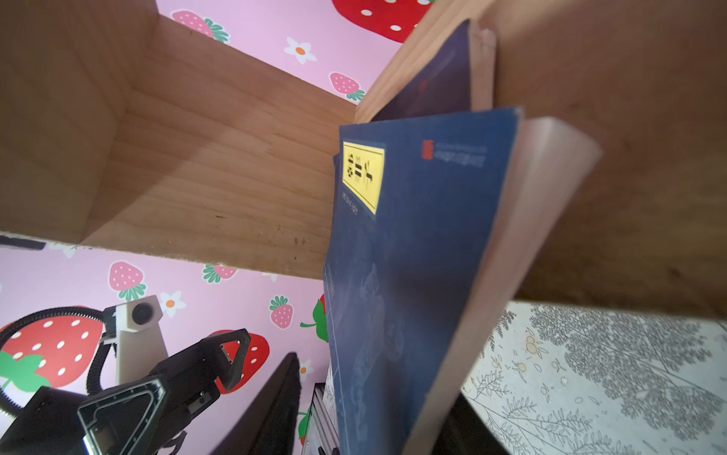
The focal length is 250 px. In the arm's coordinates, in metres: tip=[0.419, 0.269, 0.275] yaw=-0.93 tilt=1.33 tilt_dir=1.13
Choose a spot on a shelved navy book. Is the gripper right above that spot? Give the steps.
Shelved navy book: at (422, 169)
Going straight down, the gripper lands at: (373, 369)
Gap right in the picture ~ 0.050 m
Gap up in the picture ~ 0.052 m
Picture right, in the arm's axes = (cos(yaw), sin(yaw)) = (cos(-0.93), sin(-0.93)) = (0.598, -0.802)
Picture up, in the arm's axes = (-sin(yaw), cos(yaw)) = (0.802, 0.598)
Move = gap right * picture right + gap up * picture up = 0.050 * (0.598, -0.802) + 0.052 * (0.802, 0.598) = (0.072, -0.009) m
New position = tip + move = (0.419, 0.269) + (0.072, -0.009) = (0.491, 0.260) m
Distance to move = sqrt(0.072**2 + (-0.009)**2) = 0.073 m
Lined up (within 0.02 m)? 0.073 >= 0.02, so no
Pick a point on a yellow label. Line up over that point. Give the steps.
Yellow label: at (362, 157)
Going straight down, the gripper lands at: (373, 369)
Gap right in the picture ~ -0.004 m
Gap up in the picture ~ 0.109 m
Picture right, in the arm's axes = (cos(yaw), sin(yaw)) = (cos(-0.93), sin(-0.93)) = (0.598, -0.802)
Picture up, in the arm's axes = (-sin(yaw), cos(yaw)) = (0.802, 0.598)
Move = gap right * picture right + gap up * picture up = -0.004 * (0.598, -0.802) + 0.109 * (0.802, 0.598) = (0.085, 0.068) m
New position = tip + move = (0.419, 0.269) + (0.085, 0.068) = (0.504, 0.337) m
Distance to move = sqrt(0.085**2 + 0.068**2) = 0.109 m
Lined up already (within 0.02 m)? 0.109 >= 0.02, so no
